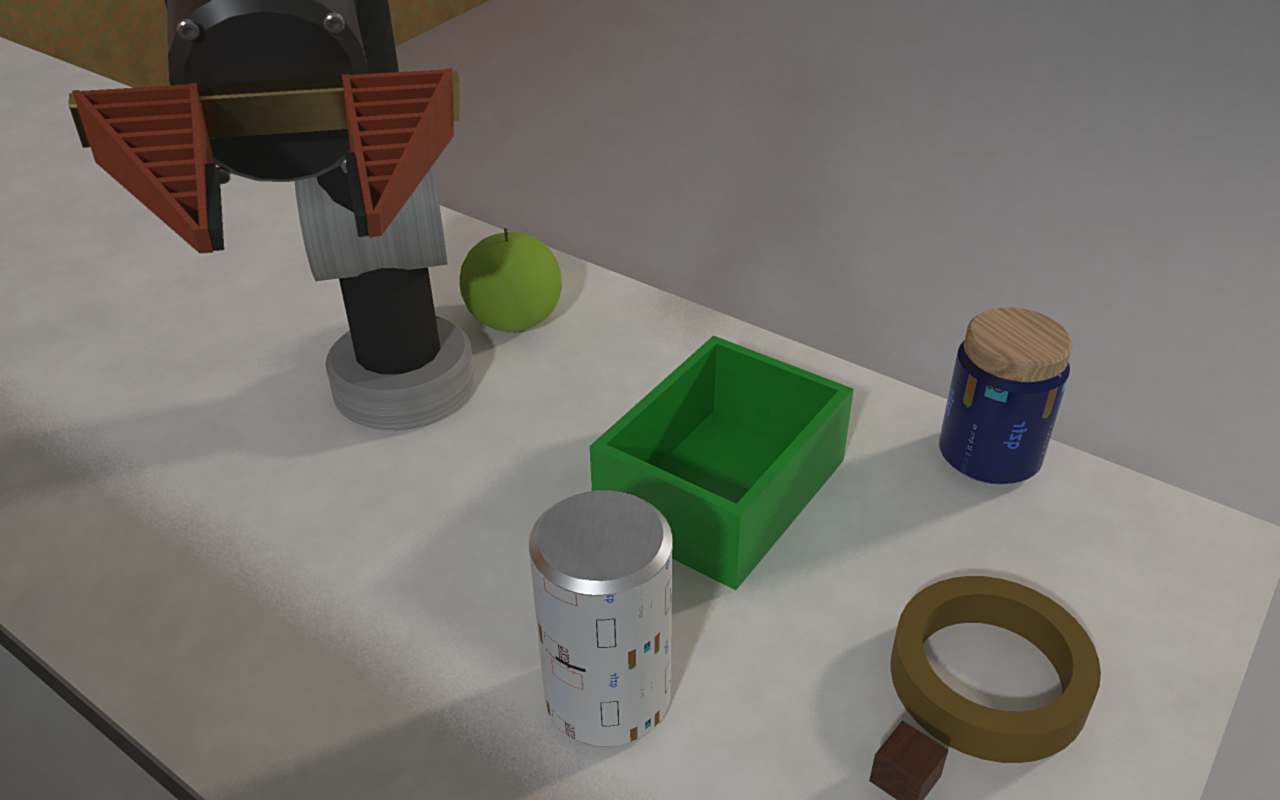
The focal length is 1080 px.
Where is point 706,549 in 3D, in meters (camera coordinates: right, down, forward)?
(0.038, 0.086, 0.624)

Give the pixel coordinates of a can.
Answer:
(603, 615)

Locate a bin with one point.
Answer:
(726, 453)

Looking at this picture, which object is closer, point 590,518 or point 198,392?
point 590,518

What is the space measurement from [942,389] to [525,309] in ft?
5.12

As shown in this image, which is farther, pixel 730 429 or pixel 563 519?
pixel 730 429

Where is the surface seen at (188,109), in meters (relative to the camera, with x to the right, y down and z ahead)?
(-0.109, -0.070, 0.262)

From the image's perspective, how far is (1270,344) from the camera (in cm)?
230.2

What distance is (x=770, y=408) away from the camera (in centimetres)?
72.0

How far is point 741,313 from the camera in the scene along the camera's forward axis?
241.5cm

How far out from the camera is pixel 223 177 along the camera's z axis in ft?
0.96

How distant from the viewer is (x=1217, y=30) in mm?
3761

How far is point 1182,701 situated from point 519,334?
1.663 feet

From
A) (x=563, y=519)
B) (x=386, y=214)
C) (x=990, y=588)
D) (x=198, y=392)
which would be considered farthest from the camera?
(x=198, y=392)

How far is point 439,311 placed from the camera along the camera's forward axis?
0.86 meters

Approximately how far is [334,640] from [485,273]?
30.0 cm

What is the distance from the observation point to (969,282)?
2.51 metres

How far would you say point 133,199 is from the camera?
101.3 centimetres

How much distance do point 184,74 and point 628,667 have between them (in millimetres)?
333
